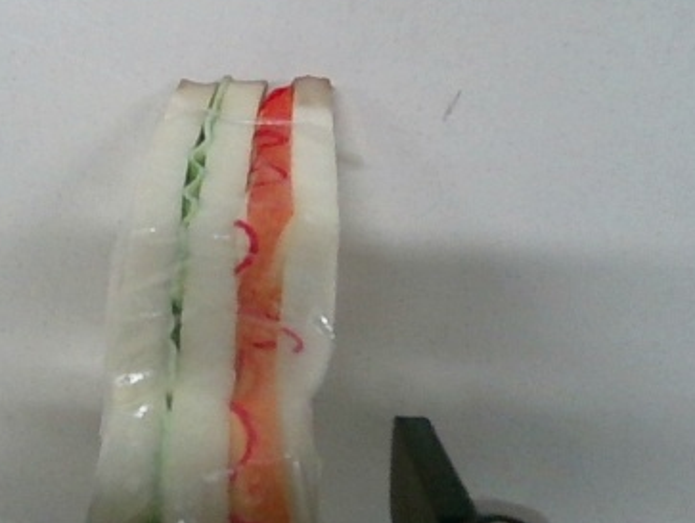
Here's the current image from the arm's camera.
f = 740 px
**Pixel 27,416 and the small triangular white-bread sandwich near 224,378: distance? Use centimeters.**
10.8 cm

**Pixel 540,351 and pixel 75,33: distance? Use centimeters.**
17.4 cm

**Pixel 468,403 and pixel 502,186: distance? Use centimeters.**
6.9 cm

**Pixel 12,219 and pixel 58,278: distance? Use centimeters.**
2.3 cm

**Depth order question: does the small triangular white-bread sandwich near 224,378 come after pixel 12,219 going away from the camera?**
no

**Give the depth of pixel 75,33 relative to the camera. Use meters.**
0.207 m

